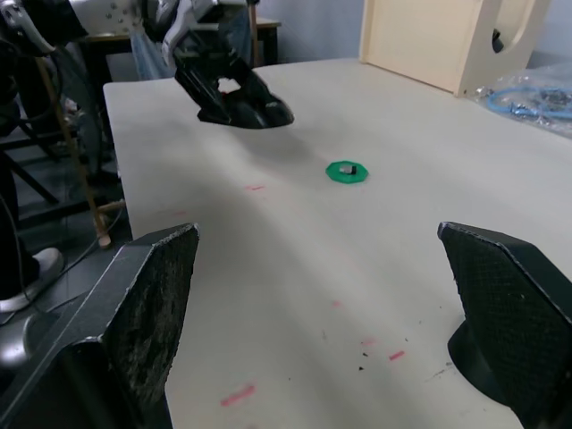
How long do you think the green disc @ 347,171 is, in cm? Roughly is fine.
5 centimetres

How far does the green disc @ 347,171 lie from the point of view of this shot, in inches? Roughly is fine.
15 inches

